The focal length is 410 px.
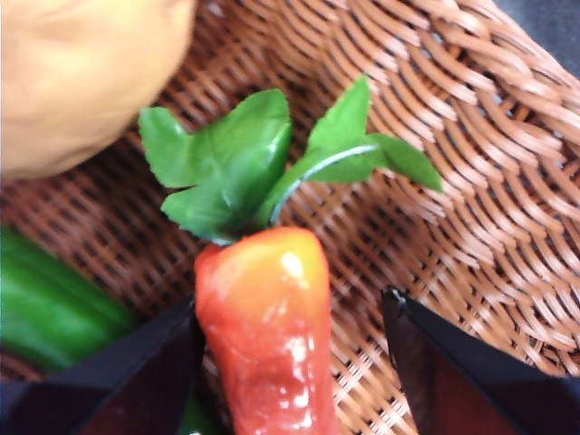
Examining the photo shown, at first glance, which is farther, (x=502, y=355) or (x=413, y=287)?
(x=413, y=287)

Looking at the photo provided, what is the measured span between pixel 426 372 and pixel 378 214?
68mm

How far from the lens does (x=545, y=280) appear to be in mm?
132

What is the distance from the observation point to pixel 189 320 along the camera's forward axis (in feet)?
0.318

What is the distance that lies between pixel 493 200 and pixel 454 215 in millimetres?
14

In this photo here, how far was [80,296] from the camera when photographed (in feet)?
0.396

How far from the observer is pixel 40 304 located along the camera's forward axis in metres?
0.117

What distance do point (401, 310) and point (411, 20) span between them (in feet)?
0.243

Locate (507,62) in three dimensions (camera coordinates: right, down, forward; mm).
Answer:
(50, -37, 99)

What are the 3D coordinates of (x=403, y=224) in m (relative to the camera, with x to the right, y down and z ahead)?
(0.038, 0.002, 0.147)

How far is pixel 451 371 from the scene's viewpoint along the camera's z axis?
0.247ft

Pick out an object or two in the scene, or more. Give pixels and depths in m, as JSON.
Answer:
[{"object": "wicker basket", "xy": [470, 164], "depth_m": 0.122}, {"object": "carrot", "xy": [266, 334], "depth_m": 0.094}, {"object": "tan-yellow potato", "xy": [82, 72], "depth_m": 0.100}, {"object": "green vegetable", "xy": [53, 309], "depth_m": 0.117}]

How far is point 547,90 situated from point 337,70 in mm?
59

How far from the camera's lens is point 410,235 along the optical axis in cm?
14.7

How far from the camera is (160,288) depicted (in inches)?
5.70

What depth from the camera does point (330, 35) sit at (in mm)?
126

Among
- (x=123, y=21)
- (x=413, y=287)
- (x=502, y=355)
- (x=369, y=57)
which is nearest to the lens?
(x=502, y=355)
